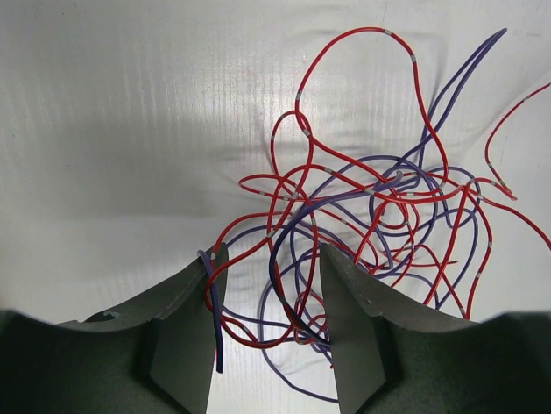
Can you tell how far point x=82, y=124 is from the camera?
134mm
How far does the camera sit from point x=448, y=20?
166mm
What's nearer the camera in this picture, point x=28, y=300 or point x=482, y=210?
point x=28, y=300
is point x=434, y=302 more distant from the lens than point x=213, y=249
Yes or no?
yes
What's the z-distance of point x=173, y=59 from the camera?
136mm
